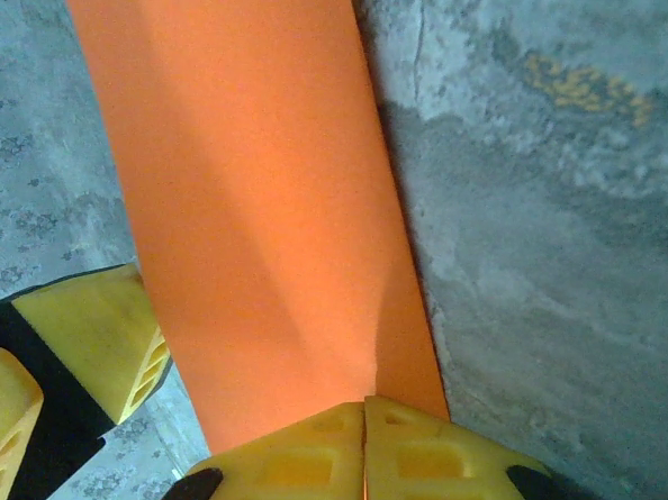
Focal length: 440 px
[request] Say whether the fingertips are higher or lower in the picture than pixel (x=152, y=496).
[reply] higher
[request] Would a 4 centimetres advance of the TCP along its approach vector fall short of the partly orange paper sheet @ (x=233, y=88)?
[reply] no
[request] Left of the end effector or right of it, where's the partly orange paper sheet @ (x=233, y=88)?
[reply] left
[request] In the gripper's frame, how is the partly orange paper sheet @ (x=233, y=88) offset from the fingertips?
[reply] 2.5 centimetres to the left; 6.5 centimetres up; 1.7 centimetres forward
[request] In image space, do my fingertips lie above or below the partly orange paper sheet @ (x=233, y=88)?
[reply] below
